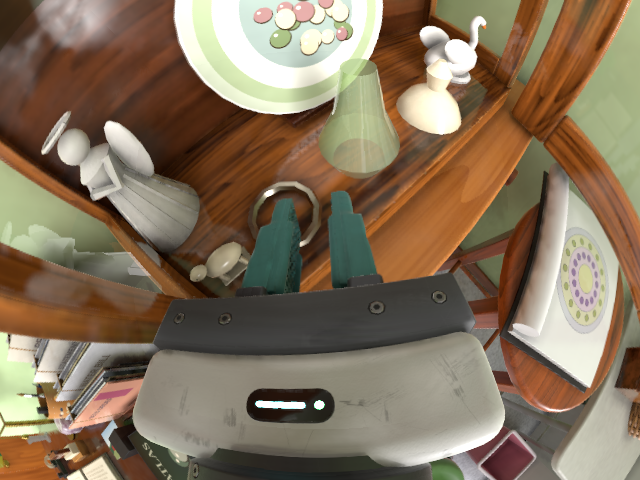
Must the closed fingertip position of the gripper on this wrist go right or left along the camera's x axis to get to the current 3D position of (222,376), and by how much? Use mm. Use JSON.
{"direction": "left", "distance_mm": 20}

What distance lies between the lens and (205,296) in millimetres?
189

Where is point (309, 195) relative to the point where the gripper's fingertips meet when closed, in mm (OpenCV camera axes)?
(-6, -22, 51)

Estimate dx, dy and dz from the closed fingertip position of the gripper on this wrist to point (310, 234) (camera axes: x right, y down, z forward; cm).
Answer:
(-0.4, 1.2, 4.0)

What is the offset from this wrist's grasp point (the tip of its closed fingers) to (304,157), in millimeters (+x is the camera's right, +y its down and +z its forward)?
(-12, -64, 74)

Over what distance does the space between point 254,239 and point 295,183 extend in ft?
0.20

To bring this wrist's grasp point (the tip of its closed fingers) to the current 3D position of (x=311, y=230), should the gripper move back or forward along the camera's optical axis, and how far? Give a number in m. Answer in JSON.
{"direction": "forward", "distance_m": 0.040}

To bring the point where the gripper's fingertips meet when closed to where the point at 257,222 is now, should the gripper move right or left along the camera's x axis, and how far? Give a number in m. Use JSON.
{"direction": "left", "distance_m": 0.053}

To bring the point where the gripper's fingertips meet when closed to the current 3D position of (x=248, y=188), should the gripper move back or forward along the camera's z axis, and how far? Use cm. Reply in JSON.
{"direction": "forward", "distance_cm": 7.1}

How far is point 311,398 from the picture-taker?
42mm

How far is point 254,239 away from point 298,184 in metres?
0.06

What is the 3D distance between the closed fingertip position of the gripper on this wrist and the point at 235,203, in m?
0.10

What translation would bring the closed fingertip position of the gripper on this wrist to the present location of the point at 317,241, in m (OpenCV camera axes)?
(0.001, 0.018, 0.045)

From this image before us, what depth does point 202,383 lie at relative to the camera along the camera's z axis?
4.7cm

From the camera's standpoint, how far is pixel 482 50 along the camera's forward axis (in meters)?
0.24

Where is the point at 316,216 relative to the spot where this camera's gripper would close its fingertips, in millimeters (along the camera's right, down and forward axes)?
(0, -3, 44)

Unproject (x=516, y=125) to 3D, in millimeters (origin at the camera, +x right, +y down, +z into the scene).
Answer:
(309, -180, 259)

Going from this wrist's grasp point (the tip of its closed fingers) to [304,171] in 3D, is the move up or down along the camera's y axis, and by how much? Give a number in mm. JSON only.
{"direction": "up", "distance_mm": 48}

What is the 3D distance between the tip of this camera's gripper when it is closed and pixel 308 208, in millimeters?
57

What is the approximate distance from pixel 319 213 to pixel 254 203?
0.06 meters
